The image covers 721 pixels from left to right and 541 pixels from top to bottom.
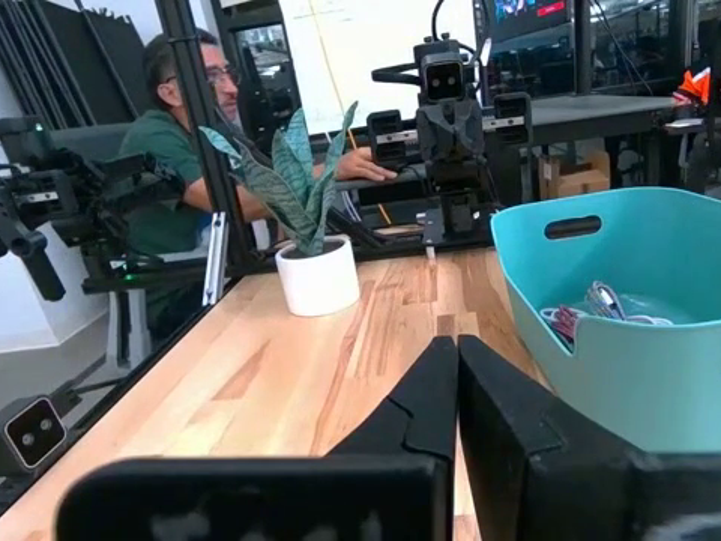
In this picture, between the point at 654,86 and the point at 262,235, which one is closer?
the point at 262,235

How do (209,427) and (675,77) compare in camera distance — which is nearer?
(209,427)

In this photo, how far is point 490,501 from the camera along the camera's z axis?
2.92 inches

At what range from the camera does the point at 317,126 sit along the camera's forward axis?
2925 mm

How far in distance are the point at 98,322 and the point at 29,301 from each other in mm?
368

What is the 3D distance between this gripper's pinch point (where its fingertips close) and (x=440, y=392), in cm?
3.4

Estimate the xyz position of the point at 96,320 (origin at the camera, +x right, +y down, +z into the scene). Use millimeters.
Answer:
(-1503, 290, 2978)

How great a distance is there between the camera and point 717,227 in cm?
37.4

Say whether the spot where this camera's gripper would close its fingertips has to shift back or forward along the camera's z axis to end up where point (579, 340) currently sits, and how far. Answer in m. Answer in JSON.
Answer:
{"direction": "forward", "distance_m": 0.151}

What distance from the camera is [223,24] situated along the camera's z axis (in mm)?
3141

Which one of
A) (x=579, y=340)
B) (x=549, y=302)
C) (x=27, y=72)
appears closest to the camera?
(x=579, y=340)

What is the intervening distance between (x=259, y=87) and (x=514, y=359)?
3.28m

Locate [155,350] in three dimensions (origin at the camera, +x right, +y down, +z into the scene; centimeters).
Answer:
(-23.4, 9.3, 59.1)

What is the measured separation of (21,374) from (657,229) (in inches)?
110.73

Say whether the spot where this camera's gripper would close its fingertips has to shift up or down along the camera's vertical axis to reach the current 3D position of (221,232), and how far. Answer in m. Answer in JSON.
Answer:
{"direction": "up", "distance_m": 0.075}

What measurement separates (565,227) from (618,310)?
94 millimetres

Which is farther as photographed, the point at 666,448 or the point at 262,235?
the point at 262,235

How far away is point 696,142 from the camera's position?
2.29 meters

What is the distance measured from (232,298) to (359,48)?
240.9 cm

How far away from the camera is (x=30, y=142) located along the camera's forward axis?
28.51 inches

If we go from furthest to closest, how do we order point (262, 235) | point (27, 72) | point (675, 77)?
point (675, 77), point (27, 72), point (262, 235)

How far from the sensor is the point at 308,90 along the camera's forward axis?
2861mm

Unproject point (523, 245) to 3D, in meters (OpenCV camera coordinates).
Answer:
(0.159, -0.024, 0.461)

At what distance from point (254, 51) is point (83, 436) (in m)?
3.23

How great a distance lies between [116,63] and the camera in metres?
2.60

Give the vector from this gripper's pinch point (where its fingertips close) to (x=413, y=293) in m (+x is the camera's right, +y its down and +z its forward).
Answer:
(0.045, 0.011, 0.499)

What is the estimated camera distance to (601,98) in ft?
4.07
